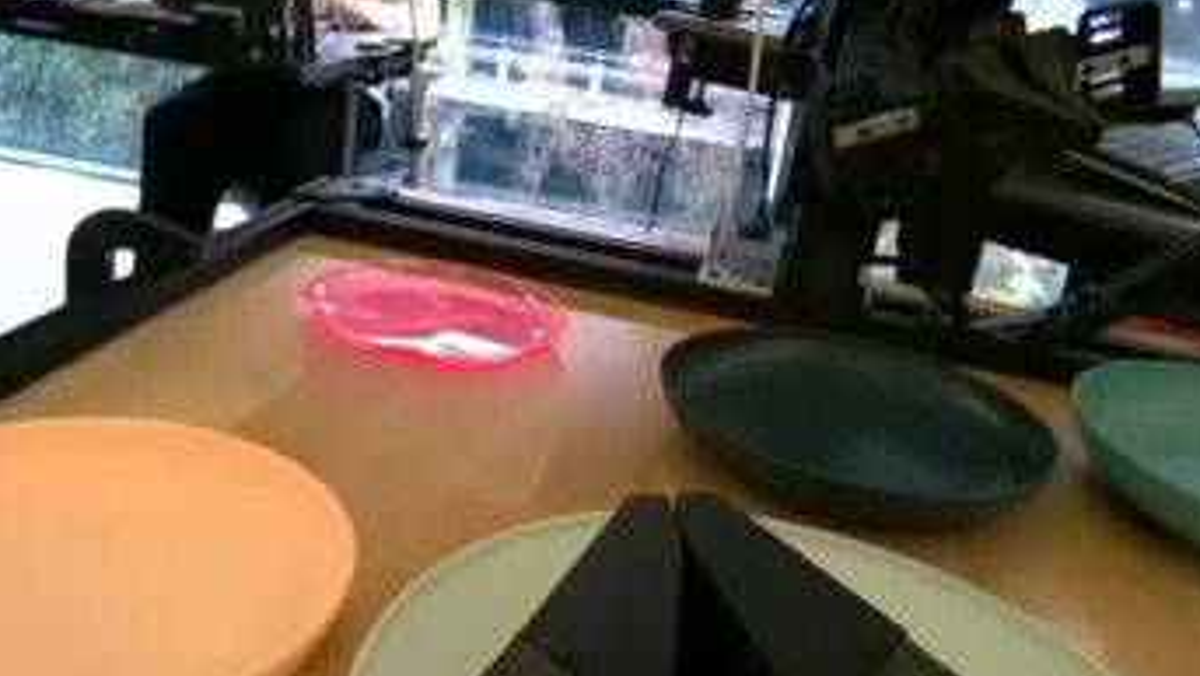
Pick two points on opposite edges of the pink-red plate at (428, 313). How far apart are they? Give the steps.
Real size ≈ 15.4 cm
Opposite edges: (301, 293), (557, 335)
Size in the image = √((557 − 301)² + (335 − 293)²) = 259 px
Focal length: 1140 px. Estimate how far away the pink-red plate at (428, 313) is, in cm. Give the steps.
Depth = focal length × real size ÷ size in the image = 1140 × 15.4 ÷ 259 = 67.8 cm
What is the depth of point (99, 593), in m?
0.39
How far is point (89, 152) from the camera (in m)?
3.38
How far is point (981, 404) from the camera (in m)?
0.62
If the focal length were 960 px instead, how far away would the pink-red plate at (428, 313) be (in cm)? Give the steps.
Depth = focal length × real size ÷ size in the image = 960 × 15.4 ÷ 259 = 57.1 cm
